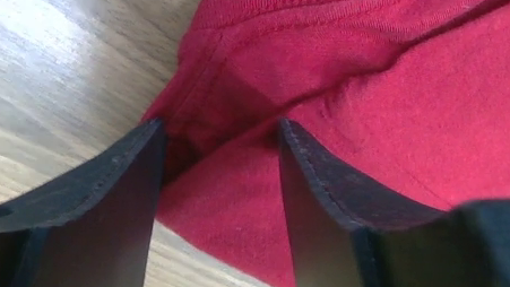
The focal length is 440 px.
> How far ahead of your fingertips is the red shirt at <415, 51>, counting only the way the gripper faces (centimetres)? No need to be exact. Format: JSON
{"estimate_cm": 2}
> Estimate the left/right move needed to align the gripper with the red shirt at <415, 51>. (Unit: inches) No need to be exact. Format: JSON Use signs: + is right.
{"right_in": 3}
